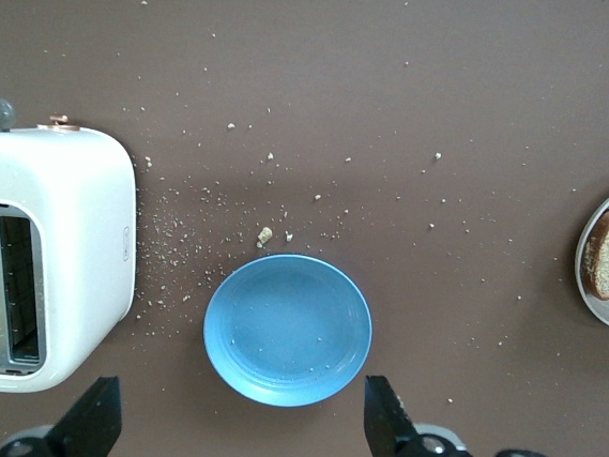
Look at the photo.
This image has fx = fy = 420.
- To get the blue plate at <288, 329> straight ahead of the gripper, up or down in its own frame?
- Down.
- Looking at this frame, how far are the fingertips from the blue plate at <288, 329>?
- 35.1 cm.
